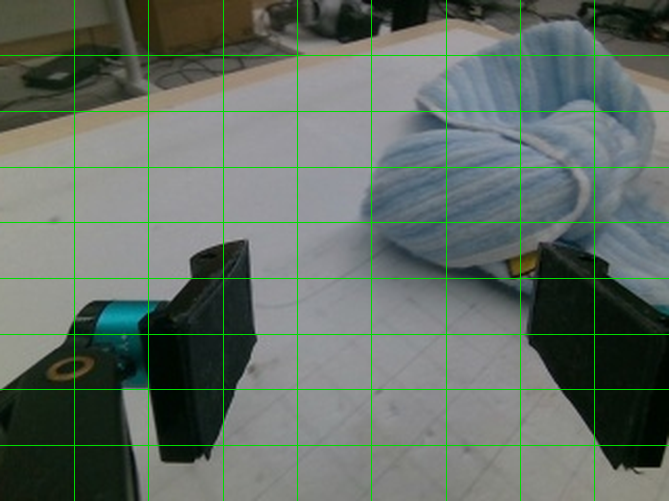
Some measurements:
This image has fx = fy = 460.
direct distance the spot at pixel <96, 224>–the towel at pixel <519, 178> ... 22 cm
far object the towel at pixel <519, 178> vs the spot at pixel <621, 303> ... The towel at pixel <519, 178>
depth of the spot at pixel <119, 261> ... 23 cm
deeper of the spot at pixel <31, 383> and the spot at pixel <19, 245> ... The spot at pixel <19, 245>
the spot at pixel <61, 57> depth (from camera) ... 200 cm
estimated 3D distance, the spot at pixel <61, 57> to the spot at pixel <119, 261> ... 224 cm
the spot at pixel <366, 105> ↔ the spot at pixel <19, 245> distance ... 27 cm
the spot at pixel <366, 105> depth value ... 39 cm
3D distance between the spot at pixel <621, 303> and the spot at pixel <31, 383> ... 9 cm
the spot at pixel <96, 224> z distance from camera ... 26 cm
